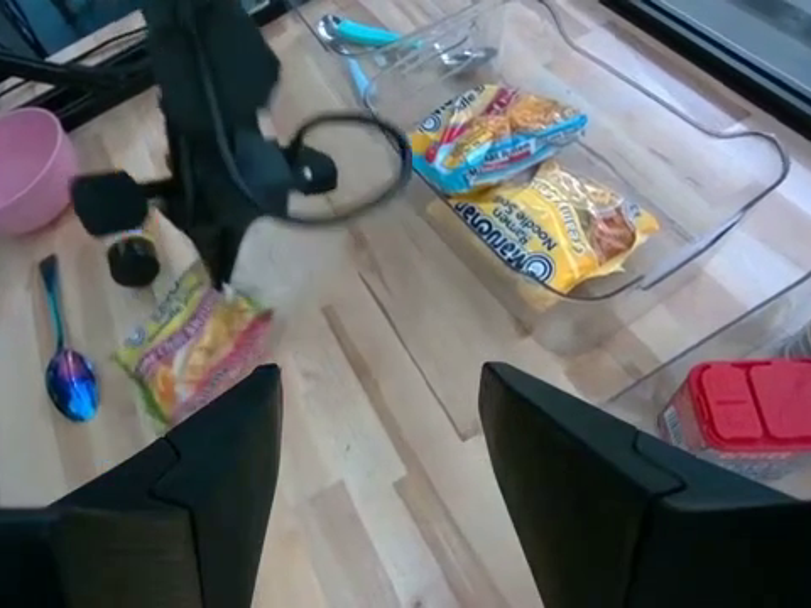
To grab the packet, do I steer left or right?
1: right
2: left
Answer: 2
In gripper-forward terms, how far away is the packet from the tips?
1: 29.4 centimetres
2: 17.6 centimetres
Answer: 1
